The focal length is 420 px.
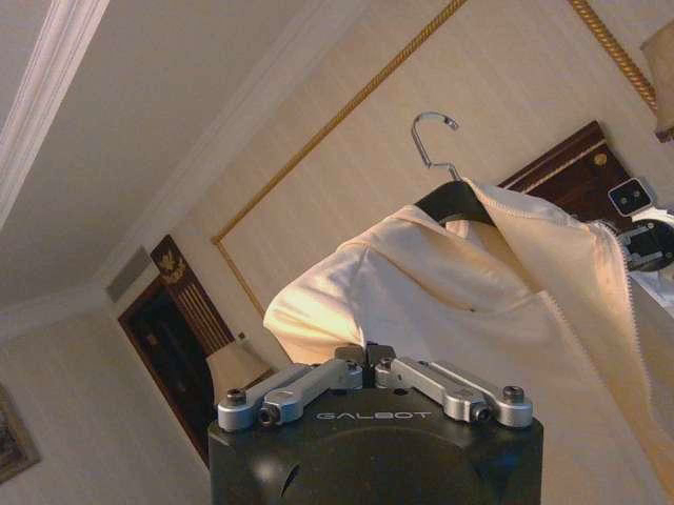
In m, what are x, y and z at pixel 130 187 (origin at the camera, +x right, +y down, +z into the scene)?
(-1.371, -0.459, 2.713)

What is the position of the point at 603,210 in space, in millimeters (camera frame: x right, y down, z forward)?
(1100, -194, 1717)

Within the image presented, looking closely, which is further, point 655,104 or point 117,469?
point 117,469

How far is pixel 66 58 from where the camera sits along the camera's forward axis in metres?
1.644

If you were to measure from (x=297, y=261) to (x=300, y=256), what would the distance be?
0.044m

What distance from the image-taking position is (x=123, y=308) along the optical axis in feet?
12.030

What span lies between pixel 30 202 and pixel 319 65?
1733mm

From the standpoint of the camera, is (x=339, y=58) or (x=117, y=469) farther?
(x=117, y=469)

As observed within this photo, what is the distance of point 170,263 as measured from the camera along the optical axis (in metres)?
3.173

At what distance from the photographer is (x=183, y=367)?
11.989ft

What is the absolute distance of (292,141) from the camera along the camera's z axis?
2.434 metres

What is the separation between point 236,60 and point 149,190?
46.86 inches

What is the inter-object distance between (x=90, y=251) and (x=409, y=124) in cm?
259.4

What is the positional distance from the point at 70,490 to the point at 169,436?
0.790m

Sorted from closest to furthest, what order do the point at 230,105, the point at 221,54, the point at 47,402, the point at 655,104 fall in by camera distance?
the point at 655,104 < the point at 221,54 < the point at 230,105 < the point at 47,402

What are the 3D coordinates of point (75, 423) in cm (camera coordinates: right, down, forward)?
(-200.4, 126.2, 313.1)

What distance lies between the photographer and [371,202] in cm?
227.5

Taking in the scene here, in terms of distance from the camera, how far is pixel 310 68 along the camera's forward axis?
2.277m

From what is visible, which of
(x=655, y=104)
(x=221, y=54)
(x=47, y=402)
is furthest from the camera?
(x=47, y=402)

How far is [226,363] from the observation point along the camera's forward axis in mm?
2679

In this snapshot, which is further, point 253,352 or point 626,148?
point 253,352

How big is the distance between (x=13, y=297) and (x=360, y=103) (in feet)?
9.538

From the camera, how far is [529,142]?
72.58 inches
